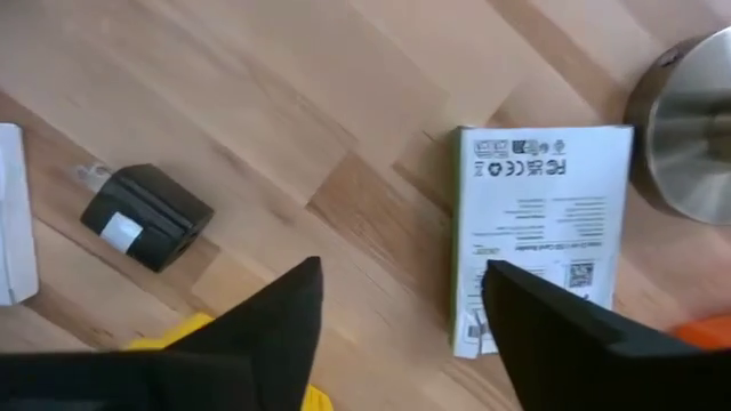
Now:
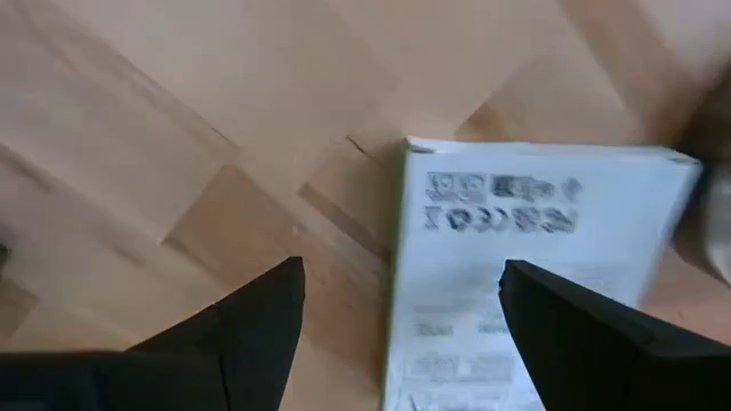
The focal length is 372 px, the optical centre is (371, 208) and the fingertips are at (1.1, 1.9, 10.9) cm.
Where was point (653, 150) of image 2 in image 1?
[606, 125]
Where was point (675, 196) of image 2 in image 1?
[627, 148]
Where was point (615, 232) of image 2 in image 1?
[590, 172]
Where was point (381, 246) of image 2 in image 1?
[446, 204]
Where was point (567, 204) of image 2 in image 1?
[559, 156]
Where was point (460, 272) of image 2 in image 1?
[499, 203]
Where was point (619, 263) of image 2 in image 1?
[600, 195]
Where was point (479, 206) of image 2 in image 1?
[506, 160]
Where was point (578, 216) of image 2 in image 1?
[567, 162]
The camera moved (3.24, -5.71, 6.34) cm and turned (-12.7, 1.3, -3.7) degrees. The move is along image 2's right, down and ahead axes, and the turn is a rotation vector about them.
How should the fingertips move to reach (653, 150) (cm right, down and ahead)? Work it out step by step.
Match in image 1: (606, 125)
Lens distortion: small
Corrected for the turn = (606, 125) rotated by (12.7, -1.3, 3.7) degrees = (619, 51)
Disparity in y = 51 - 150 = -99 px
Pixels from centre = 51 - 208 = -157 px
Depth = (focal length · move down - pixels from centre · move ahead) / disparity = (372 · (-5.71) - (-157) · 6.34) / (-99) = (-2124.12 - (-995.38)) / (-99) = -1128.74 / (-99) = 11.4 cm
Right of the camera = (x - centre x) · depth / focal length = (653 - 371) · 11.4 / 372 = 8.6 cm
Down from the camera = (y - centre y) · depth / focal length = (150 - 208) · 11.4 / 372 = -1.8 cm
Offset = (right, down, depth) - fingertips = (8.6, -1.8, 11.4) - (1.1, 1.9, 10.9) = (7.5, -3.7, 0.5) cm
Between the fingers? no
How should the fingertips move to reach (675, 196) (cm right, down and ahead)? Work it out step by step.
Match in image 1: (627, 148)
Lens distortion: small
Corrected for the turn = (627, 148) rotated by (12.7, -1.3, 3.7) degrees = (635, 78)
Disparity in y = 78 - 196 = -118 px
Pixels from centre = 78 - 208 = -130 px
Depth = (focal length · move down - pixels from centre · move ahead) / disparity = (372 · (-5.71) - (-130) · 6.34) / (-118) = (-2124.12 - (-824.2)) / (-118) = -1299.92 / (-118) = 11.0 cm
Right of the camera = (x - centre x) · depth / focal length = (675 - 371) · 11.0 / 372 = 9.0 cm
Down from the camera = (y - centre y) · depth / focal length = (196 - 208) · 11.0 / 372 = -0.4 cm
Offset = (right, down, depth) - fingertips = (9.0, -0.4, 11.0) - (1.1, 1.9, 10.9) = (7.9, -2.3, 0.1) cm
Between the fingers? no
